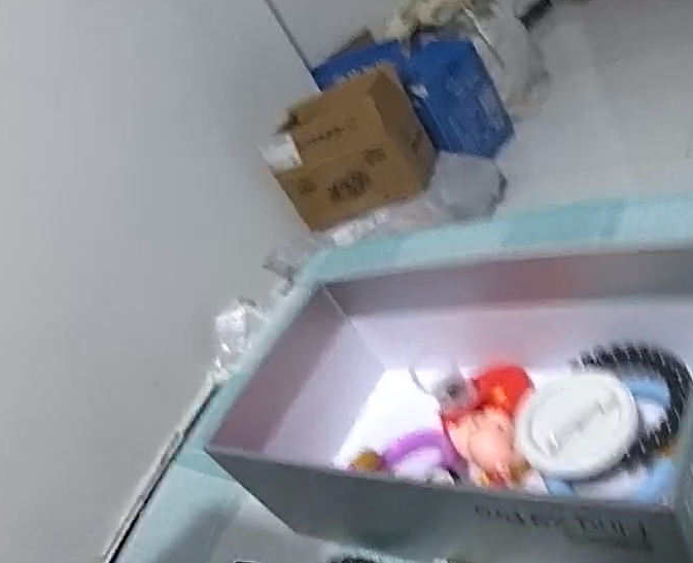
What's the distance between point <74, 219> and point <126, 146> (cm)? Close to 16.5 cm.
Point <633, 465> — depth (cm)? It's 18.8 cm away.
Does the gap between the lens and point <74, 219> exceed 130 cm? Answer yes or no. no
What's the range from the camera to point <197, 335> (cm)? Roughly 119.4 cm from the viewpoint.
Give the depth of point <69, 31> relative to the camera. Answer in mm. The depth is 1017 mm.
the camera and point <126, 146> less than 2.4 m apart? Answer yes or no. yes
